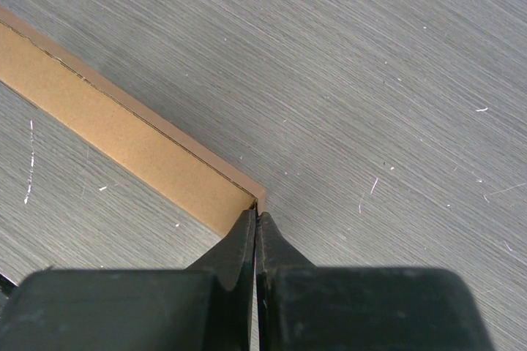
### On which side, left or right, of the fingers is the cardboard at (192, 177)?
left

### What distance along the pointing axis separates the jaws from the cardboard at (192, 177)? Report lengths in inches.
Approximately 0.9 inches.

